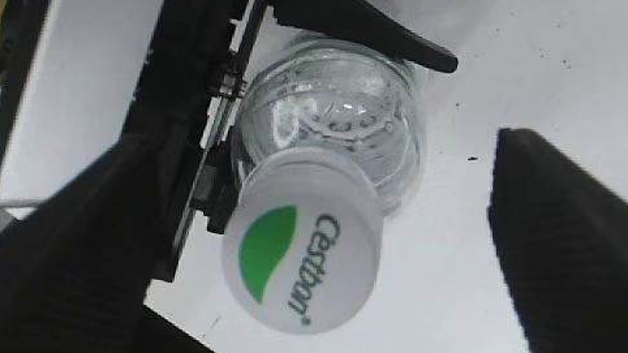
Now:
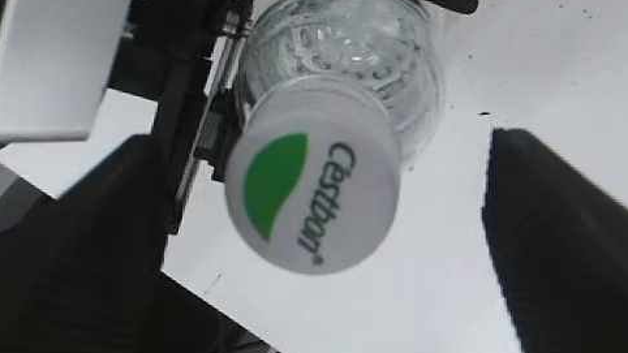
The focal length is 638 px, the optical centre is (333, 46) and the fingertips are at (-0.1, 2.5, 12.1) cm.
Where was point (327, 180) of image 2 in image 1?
[314, 249]
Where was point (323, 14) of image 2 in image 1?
[312, 82]
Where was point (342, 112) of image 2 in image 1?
[327, 185]
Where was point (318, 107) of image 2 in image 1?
[306, 180]
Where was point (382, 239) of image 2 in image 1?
[364, 301]
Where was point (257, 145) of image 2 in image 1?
[251, 216]
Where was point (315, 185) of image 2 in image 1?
[304, 253]
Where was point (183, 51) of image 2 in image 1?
[182, 112]
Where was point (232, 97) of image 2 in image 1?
[226, 153]
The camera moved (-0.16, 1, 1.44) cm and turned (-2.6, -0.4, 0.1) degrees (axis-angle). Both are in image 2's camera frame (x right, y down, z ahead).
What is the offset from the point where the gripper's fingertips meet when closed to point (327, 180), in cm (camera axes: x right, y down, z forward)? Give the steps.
Match in image 1: (314, 249)
Lens distortion: small
With the camera's turn undone = (314, 249) rotated by (2.6, 0.4, -0.1) degrees = (319, 218)
Disparity in y = 218 - 180 = 38 px
Pixels from centre = 218 - 46 = 172 px
Depth = (focal length × move down - pixels from centre × move ahead) / disparity = (638 × 1 - 172 × 1.44) / 38 = (638 - 247.68) / 38 = 390.32 / 38 = 10.3 cm
Right of the camera = (x - centre x) × depth / focal length = (327 - 333) × 10.3 / 638 = -0.1 cm
Down from the camera = (y - centre y) × depth / focal length = (180 - 46) × 10.3 / 638 = 2.2 cm
Offset = (right, down, depth) - fingertips = (-0.1, 2.2, 10.3) - (-0.1, 2.5, 12.1) = (0.0, -0.3, -1.8) cm
Between the fingers? maybe
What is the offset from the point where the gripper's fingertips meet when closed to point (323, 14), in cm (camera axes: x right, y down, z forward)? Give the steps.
Match in image 1: (312, 82)
Lens distortion: small
With the camera's turn undone = (312, 82) rotated by (2.6, 0.4, -0.1) degrees = (317, 53)
Disparity in y = 53 - 14 = 39 px
Pixels from centre = 53 - 46 = 7 px
Depth = (focal length × move down - pixels from centre × move ahead) / disparity = (638 × 1 - 7 × 1.44) / 39 = (638 - 10.08) / 39 = 627.92 / 39 = 16.1 cm
Right of the camera = (x - centre x) × depth / focal length = (323 - 333) × 16.1 / 638 = -0.3 cm
Down from the camera = (y - centre y) × depth / focal length = (14 - 46) × 16.1 / 638 = -0.8 cm
Offset = (right, down, depth) - fingertips = (-0.3, -0.8, 16.1) - (-0.1, 2.5, 12.1) = (-0.2, -3.3, 4.0) cm
Between the fingers? no
